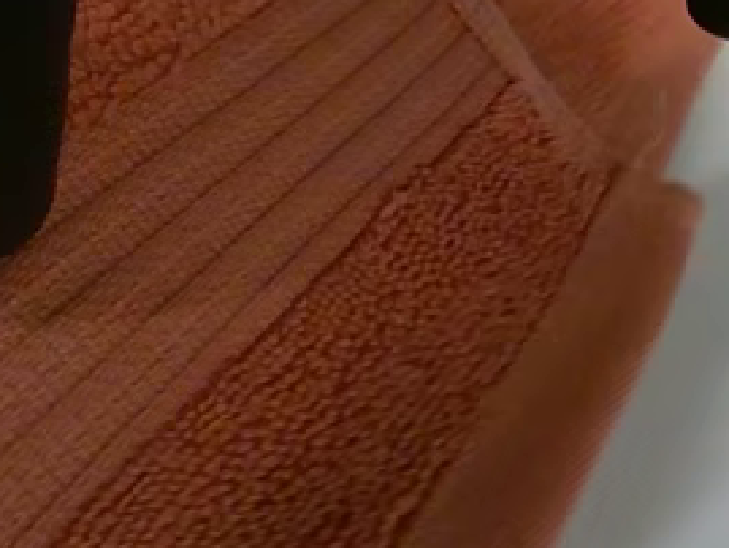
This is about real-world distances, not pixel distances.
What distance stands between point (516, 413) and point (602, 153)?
2.11 inches

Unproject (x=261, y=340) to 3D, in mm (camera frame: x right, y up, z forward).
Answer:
(-14, -9, 151)

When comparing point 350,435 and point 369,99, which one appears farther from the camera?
point 369,99

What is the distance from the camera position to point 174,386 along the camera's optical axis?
14.5cm

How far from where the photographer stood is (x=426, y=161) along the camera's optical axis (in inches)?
6.79

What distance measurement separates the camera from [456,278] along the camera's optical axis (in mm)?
163

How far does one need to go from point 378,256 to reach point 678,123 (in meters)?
0.073

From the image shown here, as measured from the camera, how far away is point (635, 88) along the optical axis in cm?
19.5

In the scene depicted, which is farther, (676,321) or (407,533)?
(676,321)

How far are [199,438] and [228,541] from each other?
0.014 metres

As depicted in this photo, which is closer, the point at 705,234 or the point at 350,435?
the point at 350,435

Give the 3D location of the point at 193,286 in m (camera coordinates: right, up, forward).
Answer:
(-0.023, -0.001, 0.152)

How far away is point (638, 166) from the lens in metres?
0.186

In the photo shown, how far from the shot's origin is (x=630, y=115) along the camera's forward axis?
0.191m

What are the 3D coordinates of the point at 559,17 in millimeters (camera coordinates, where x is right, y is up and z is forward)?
(37, 48, 196)

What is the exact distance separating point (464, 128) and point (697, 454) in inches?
2.56

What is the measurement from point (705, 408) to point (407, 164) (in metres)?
0.063

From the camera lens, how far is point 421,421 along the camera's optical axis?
151 millimetres

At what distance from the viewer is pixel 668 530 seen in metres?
0.161

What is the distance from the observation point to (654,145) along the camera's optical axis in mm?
191

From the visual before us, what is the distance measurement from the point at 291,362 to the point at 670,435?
0.063m
